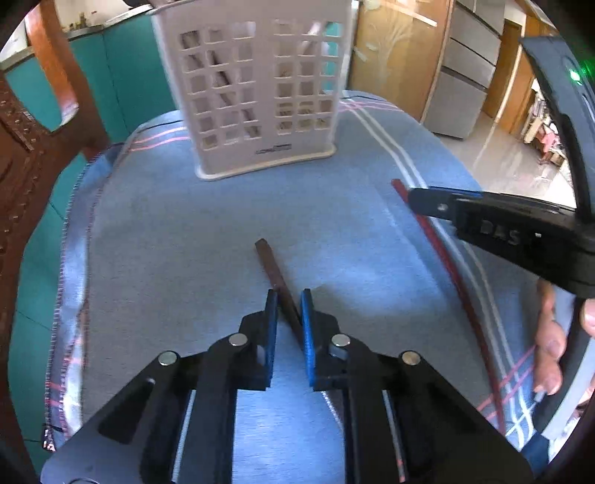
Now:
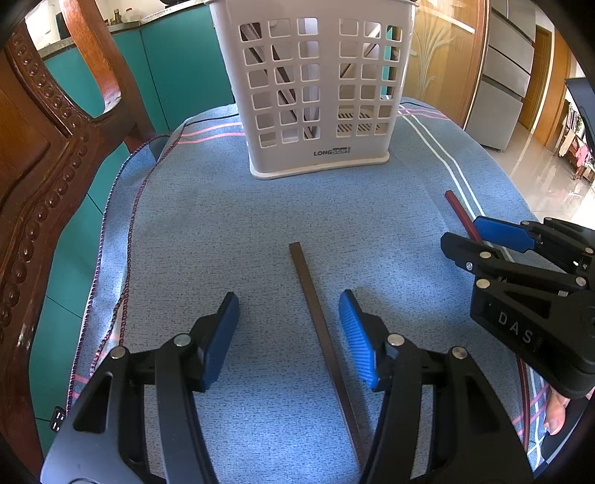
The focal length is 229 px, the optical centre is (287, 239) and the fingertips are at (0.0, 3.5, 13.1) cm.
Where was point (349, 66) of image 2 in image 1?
[286, 65]
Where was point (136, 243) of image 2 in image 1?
[94, 250]
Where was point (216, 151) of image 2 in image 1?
[166, 156]
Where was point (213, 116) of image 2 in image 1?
[163, 122]
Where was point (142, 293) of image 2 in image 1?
[103, 298]
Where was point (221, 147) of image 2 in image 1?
[171, 151]
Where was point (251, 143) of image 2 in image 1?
[195, 146]
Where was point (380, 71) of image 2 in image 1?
[319, 67]
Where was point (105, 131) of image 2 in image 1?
[62, 143]
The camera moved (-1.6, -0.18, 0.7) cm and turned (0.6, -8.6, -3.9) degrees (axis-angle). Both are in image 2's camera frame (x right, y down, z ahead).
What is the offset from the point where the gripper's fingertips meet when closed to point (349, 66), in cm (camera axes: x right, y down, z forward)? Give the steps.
In image 1: (286, 65)
Lens distortion: too large to triangulate
Depth by eye ≈ 12.3 cm
Right of the camera ≈ 4.4 cm
Down from the camera ≈ -12.2 cm
Offset = (right, down, depth) - fingertips = (4.4, -12.2, 12.3) - (0.0, 3.5, 13.1) = (4.4, -15.7, -0.8) cm
Would the fingertips close on that exact spot? no
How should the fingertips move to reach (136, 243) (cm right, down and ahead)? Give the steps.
In image 1: (94, 250)
Lens distortion: too large to triangulate
Depth by eye ≈ 14.3 cm
Right of the camera ≈ -11.2 cm
Down from the camera ≈ 0.3 cm
Offset = (right, down, depth) - fingertips = (-11.2, 0.3, 14.3) - (0.0, 3.5, 13.1) = (-11.2, -3.2, 1.2) cm
Would the fingertips close on that exact spot? no
